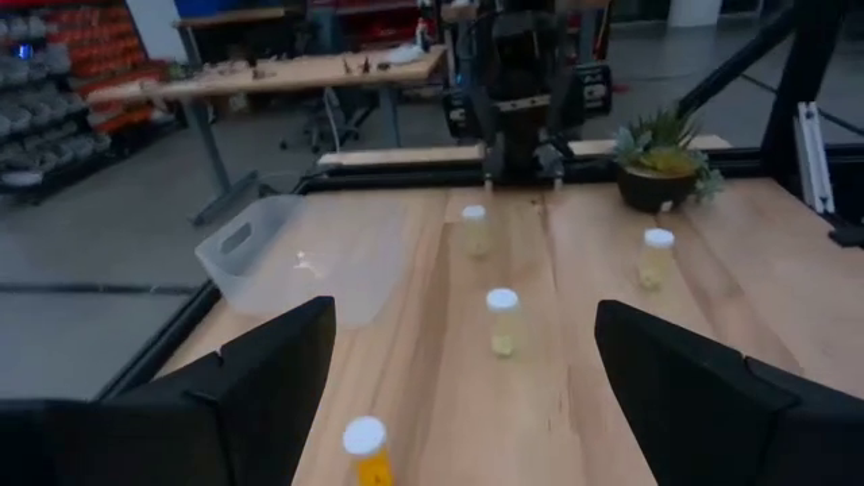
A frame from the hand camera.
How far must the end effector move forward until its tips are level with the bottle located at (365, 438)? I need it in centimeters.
11.6 cm forward.

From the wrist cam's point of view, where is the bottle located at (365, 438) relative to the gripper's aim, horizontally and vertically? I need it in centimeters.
Move the gripper 5.4 cm to the left and 14.7 cm down.

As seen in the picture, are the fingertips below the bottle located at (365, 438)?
No.

